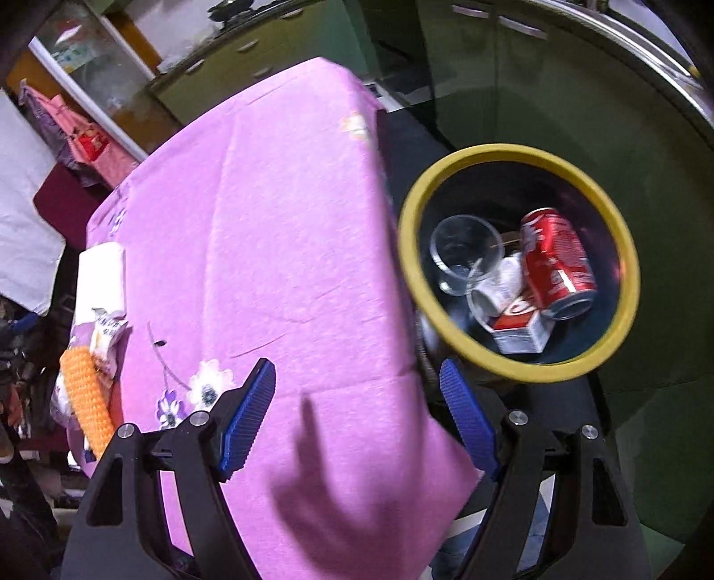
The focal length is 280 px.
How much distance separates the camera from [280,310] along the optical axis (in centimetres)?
17.6

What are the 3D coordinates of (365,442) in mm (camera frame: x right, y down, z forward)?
(6, 79, 133)

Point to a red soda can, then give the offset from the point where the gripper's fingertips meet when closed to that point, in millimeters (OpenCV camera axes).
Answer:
(558, 263), offset (192, -65, 78)

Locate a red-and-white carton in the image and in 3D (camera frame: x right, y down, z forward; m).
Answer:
[522, 328], at (0.168, 0.034, 0.238)

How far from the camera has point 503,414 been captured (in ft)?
0.243

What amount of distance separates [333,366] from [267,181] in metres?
0.176

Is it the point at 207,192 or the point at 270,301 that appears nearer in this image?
the point at 270,301

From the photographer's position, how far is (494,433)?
0.218 ft

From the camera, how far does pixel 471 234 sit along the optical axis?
28.5 cm

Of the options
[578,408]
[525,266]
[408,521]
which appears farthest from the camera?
[578,408]

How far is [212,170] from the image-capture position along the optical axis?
0.895 feet

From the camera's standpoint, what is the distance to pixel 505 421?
69 millimetres

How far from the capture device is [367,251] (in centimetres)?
17.3

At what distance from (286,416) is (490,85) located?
833 millimetres

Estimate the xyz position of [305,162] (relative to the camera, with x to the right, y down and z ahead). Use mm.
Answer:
(-45, -118, 222)

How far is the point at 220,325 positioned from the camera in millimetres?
187

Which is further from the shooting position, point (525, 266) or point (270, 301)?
point (525, 266)

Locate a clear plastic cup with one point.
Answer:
[464,254]

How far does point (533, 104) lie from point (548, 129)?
0.068 m

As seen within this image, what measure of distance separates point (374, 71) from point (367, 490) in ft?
6.433

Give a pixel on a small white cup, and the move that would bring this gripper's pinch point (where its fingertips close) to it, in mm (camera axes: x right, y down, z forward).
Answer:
(496, 295), offset (158, -36, 153)
